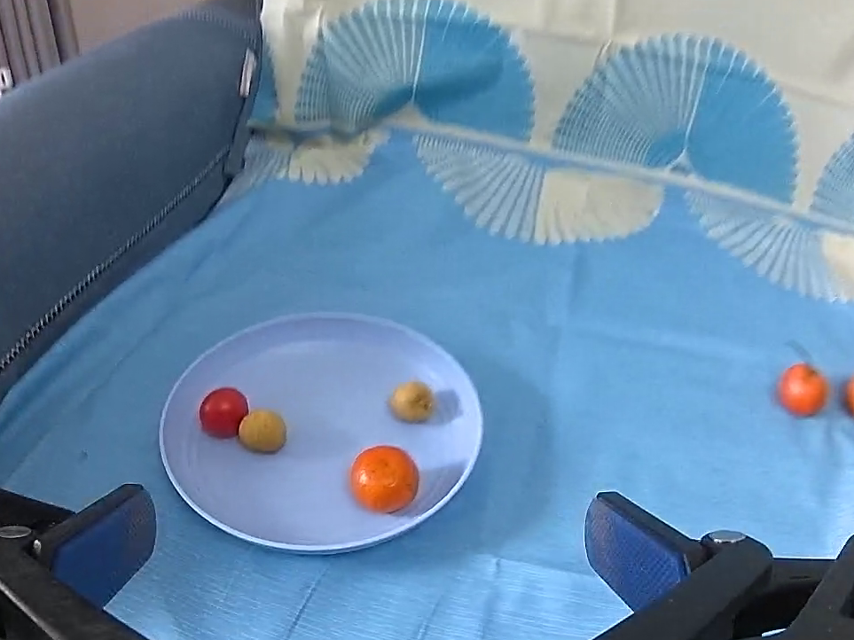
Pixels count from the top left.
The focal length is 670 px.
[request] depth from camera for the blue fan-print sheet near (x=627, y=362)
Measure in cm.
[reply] 45.4 cm.
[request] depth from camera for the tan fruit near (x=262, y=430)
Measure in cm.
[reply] 38.9 cm.
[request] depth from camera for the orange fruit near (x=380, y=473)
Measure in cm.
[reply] 35.2 cm.
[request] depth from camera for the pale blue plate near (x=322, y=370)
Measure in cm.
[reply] 44.7 cm.
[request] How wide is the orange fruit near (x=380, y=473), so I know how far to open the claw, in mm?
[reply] 37 mm.
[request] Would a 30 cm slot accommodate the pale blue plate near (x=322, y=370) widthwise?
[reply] Yes.
